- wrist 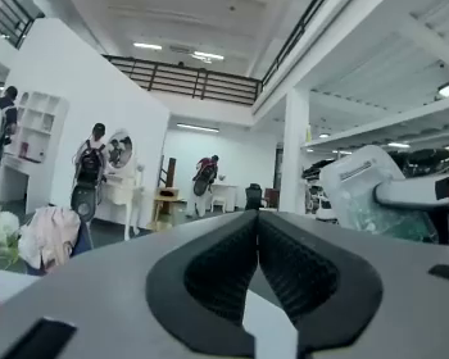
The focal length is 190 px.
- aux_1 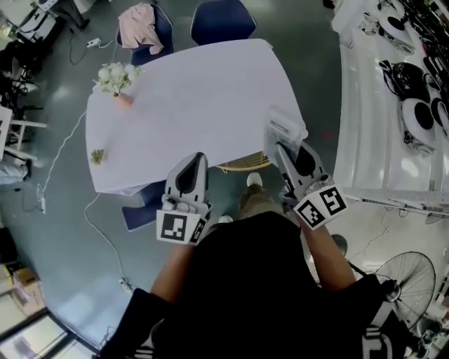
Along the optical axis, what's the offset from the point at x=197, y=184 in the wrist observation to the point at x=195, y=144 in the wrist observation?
0.84 m
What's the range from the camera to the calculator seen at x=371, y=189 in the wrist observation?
0.21 m
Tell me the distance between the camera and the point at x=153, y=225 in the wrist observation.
2.98 m
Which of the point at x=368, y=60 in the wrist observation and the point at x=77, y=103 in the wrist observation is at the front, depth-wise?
the point at x=368, y=60 in the wrist observation
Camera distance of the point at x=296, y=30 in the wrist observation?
2.49 m
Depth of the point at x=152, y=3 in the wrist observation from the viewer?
4.18 m
